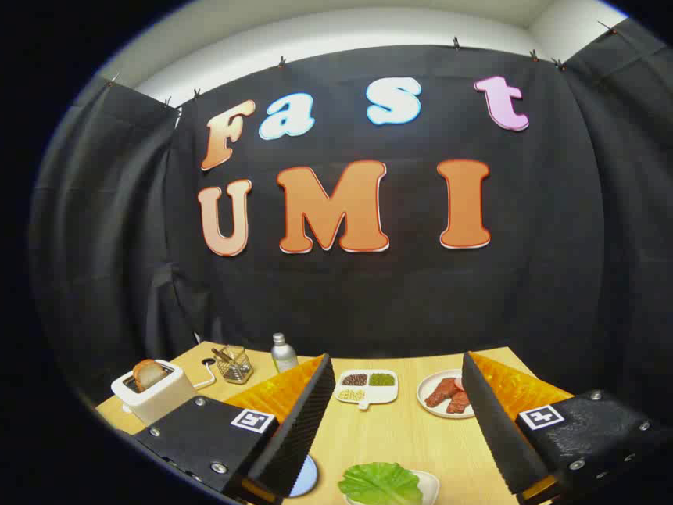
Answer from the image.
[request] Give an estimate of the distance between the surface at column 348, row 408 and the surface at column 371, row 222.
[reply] Approx. 573 mm.
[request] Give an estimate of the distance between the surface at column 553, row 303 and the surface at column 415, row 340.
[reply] Approx. 466 mm.
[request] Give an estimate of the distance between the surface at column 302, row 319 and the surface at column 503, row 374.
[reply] Approx. 809 mm.
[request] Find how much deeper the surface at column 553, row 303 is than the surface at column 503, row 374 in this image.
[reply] Approx. 461 mm.
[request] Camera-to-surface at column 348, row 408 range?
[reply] Approx. 483 mm.
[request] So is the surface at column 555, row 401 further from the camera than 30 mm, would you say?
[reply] Yes.
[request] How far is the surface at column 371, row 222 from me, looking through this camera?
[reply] Approx. 736 mm.
